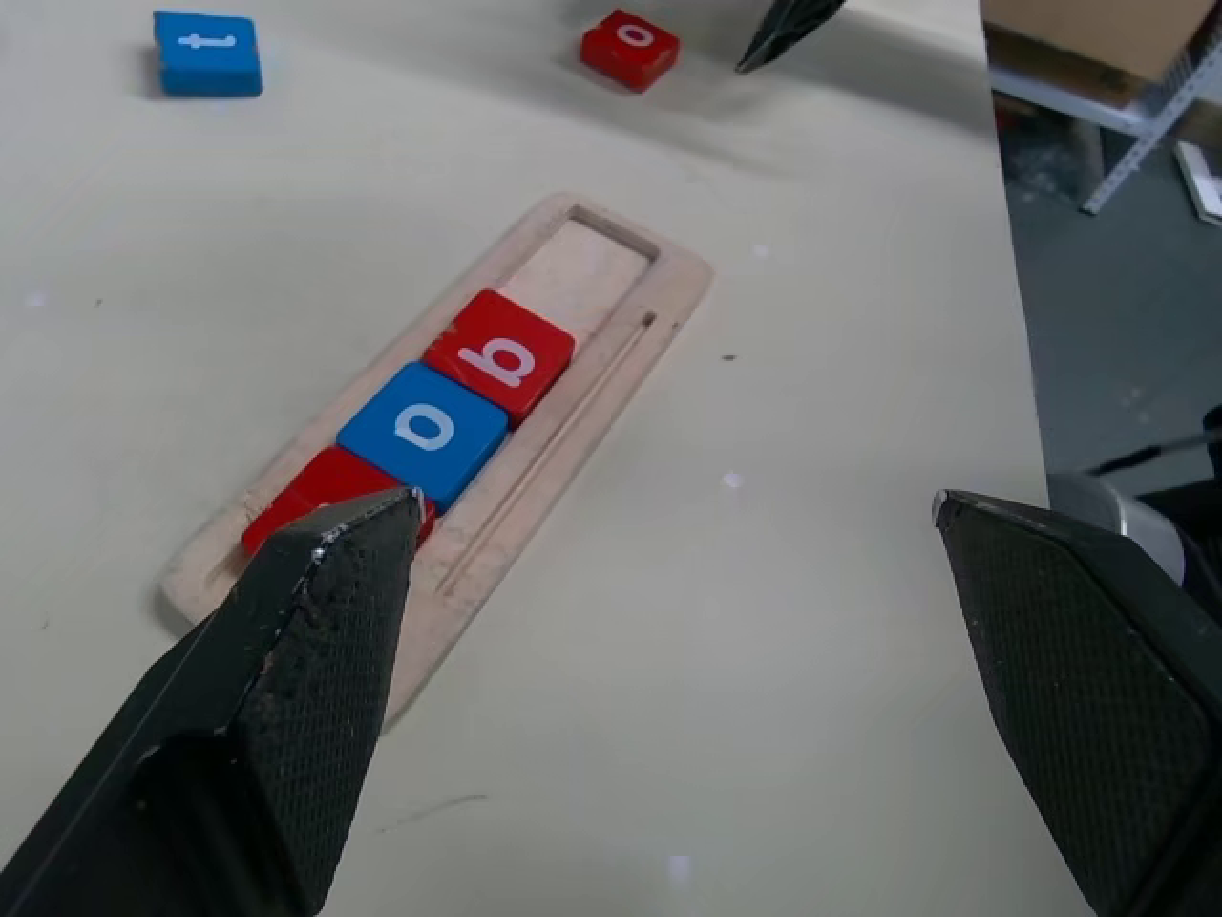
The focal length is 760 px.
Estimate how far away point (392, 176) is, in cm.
23.2
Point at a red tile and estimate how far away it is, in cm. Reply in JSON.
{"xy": [503, 352], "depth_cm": 19.7}
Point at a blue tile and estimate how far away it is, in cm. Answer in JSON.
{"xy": [426, 430], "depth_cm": 18.1}
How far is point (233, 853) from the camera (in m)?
0.060
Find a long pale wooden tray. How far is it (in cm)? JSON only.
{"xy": [621, 287], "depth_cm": 22.7}
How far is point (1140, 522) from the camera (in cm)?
34.4
